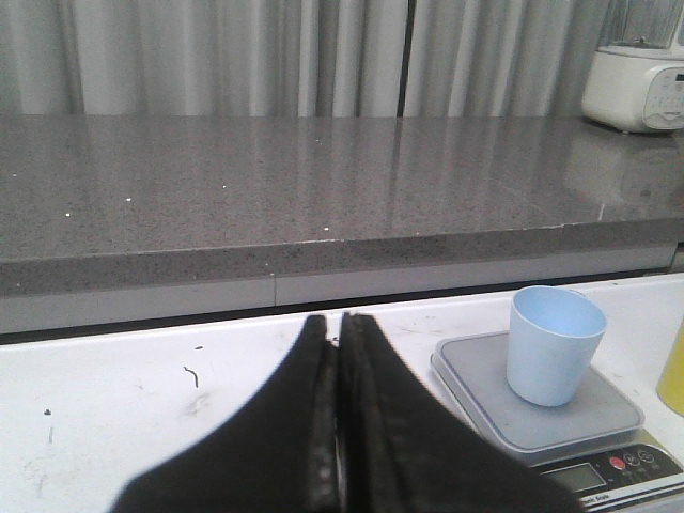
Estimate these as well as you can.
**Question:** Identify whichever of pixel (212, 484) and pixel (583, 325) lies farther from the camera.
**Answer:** Pixel (583, 325).

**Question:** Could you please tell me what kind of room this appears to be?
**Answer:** A kitchen

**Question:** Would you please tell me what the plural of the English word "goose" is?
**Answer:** The plural of "goose" is "geese".

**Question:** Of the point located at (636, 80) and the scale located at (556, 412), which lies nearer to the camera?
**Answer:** The scale.

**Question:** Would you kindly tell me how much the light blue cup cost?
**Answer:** I'm sorry, but I can't tell the cup's price from a photo.

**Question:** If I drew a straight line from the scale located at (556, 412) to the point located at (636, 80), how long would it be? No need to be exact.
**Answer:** 963 millimeters.

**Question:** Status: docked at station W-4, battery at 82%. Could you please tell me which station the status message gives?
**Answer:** The status message gives station W-4.

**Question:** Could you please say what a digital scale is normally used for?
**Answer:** Weighing things

